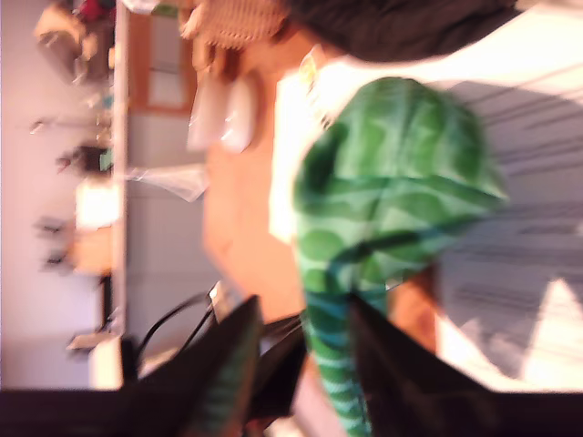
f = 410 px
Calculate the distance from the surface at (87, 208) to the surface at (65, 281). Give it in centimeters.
49.1 cm
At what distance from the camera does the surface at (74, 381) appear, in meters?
2.481 m
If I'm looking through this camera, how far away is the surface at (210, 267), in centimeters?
221.2 cm
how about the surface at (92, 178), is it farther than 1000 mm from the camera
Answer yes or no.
yes
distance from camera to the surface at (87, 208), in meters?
2.213 m
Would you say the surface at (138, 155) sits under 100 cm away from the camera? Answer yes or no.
no
